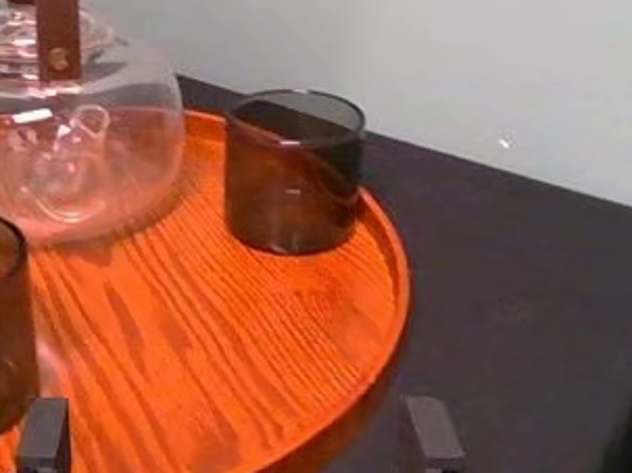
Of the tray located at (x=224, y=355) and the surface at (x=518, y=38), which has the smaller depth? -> the tray located at (x=224, y=355)
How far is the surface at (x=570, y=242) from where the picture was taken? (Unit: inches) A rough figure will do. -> 17 inches
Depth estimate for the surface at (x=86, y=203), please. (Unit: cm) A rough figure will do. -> 36 centimeters
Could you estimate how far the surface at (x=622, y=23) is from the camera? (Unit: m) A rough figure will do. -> 0.44 meters
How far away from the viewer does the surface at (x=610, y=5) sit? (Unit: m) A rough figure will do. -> 0.44 meters
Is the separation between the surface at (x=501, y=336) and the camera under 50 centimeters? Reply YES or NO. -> YES
